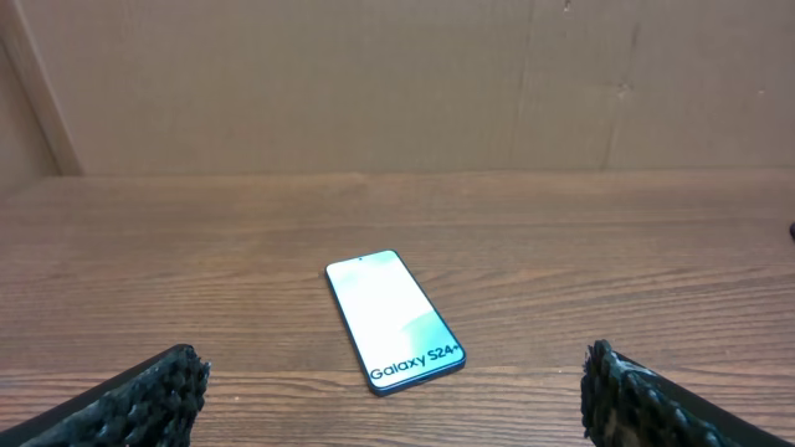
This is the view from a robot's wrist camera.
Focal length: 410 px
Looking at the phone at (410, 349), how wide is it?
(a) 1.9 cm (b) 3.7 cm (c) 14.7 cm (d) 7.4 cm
d
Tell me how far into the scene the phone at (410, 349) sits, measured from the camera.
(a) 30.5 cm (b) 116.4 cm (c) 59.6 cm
a
